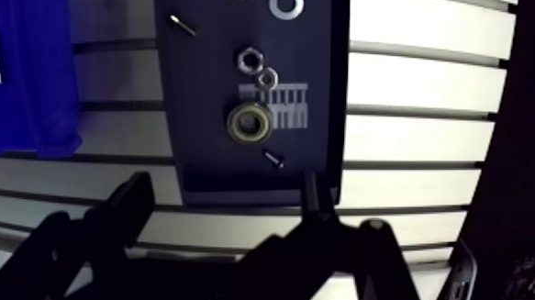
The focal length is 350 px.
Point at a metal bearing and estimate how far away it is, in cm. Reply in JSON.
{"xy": [250, 118], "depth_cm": 26.4}
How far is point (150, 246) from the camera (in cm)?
33.0
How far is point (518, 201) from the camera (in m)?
1.510
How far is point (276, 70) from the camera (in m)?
0.250
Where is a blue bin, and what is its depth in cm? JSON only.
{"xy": [30, 92], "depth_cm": 18.5}
